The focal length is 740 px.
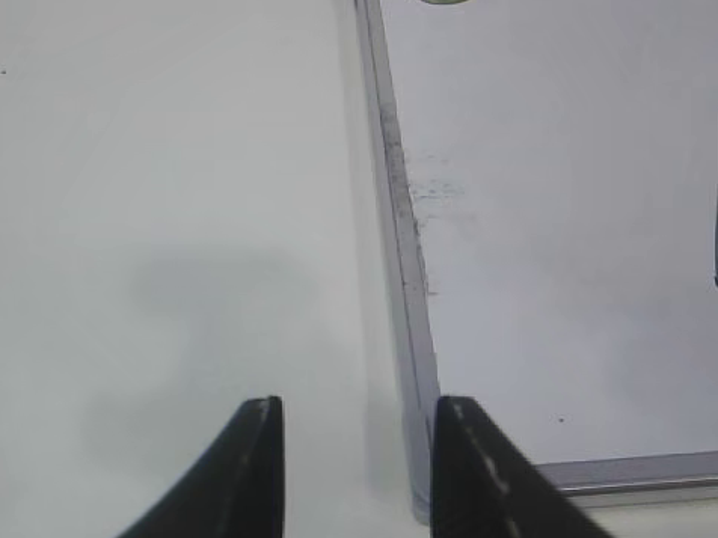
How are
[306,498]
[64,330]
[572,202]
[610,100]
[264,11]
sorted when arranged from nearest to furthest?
[306,498] < [64,330] < [572,202] < [610,100] < [264,11]

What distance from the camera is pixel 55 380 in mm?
371

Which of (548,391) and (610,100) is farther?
(610,100)

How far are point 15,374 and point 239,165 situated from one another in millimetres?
178

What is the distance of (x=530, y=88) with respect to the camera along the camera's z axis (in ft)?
1.597

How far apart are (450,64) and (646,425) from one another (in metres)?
0.278

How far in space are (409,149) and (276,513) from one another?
0.367 m

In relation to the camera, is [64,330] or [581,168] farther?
[581,168]

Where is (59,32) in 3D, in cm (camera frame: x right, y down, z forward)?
(-22.8, -18.0, 56.1)

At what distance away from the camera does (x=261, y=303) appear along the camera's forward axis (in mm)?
395

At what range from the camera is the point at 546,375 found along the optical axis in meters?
0.357

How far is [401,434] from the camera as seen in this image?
0.345 m

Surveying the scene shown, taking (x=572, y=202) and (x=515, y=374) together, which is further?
(x=572, y=202)

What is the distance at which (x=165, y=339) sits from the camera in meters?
0.383

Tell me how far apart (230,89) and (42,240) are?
0.539 ft

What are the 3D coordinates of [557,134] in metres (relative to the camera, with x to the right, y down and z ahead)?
(0.122, -0.083, 0.459)

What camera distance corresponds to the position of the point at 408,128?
1.540ft

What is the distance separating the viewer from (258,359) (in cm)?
37.3

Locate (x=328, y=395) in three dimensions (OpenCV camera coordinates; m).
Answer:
(-0.015, 0.061, 0.359)

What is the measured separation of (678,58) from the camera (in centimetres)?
49.8

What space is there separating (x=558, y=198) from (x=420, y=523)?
20.3 cm

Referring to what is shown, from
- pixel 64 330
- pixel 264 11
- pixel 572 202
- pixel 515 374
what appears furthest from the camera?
pixel 264 11

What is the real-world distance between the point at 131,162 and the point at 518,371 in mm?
273
